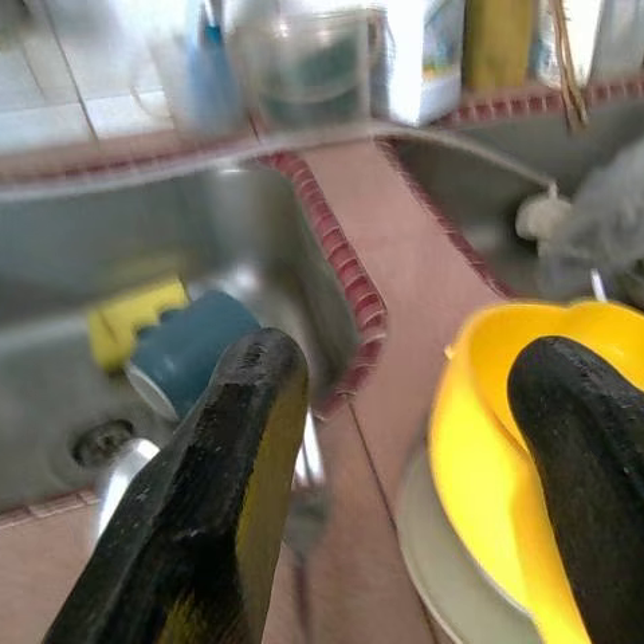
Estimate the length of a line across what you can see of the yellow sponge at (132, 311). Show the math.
Actual span: about 9.8 cm
Edge pixels: (92, 353), (165, 279)
Span in the image = sqrt((165 - 92)^2 + (353 - 279)^2) = 104 px
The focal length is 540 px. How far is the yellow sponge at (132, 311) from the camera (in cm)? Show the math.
Distance = focal length * actual span / span in the image = 540 * 9.8 / 104 = 50.9 cm
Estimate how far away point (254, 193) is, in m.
0.485
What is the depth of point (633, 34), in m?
0.555
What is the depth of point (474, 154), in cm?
53.7
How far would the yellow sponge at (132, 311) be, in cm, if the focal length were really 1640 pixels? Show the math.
Distance = focal length * actual span / span in the image = 1640 * 9.8 / 104 = 154.5 cm
